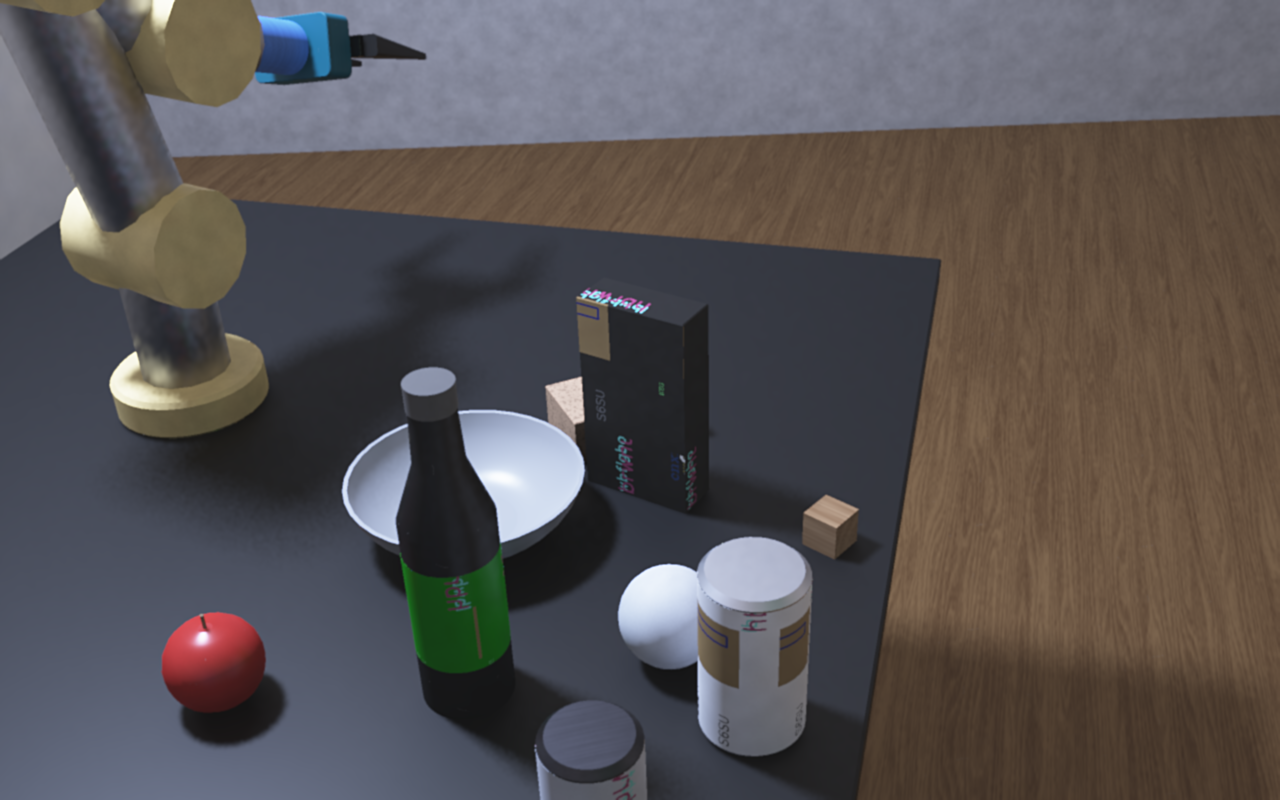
Input: How far is it from the bottle near 452,559 over to pixel 689,551 in centimetres? A rough figure will do.
Output: About 25 cm
Input: The ball near 661,617 — depth in centimetres? A rough figure will do.
Output: About 83 cm
Input: What's farther from the viewpoint: the box near 645,392 or the can near 753,645?
Output: The box
Input: How far is pixel 305,683 from where the picture was taken in centimetres? A rough figure will do.
Output: About 87 cm
Input: what depth is the bottle near 452,559 at
Measure in centimetres. A rough figure will do.
Output: About 77 cm
Input: What depth would a depth sensor at the camera report for pixel 254,348 in centimetres? A rough figure will do.
Output: About 118 cm
